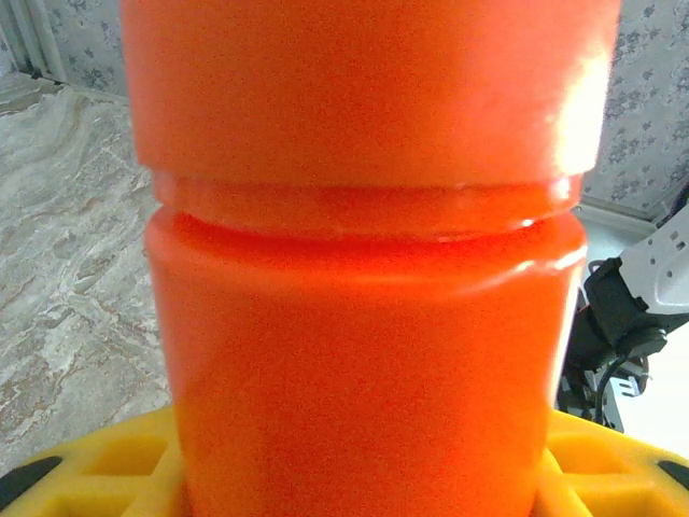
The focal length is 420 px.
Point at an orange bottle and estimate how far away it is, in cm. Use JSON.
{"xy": [364, 241], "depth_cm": 4.8}
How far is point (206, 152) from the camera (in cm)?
4.6
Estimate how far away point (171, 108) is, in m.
0.047
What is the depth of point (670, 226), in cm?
35.2
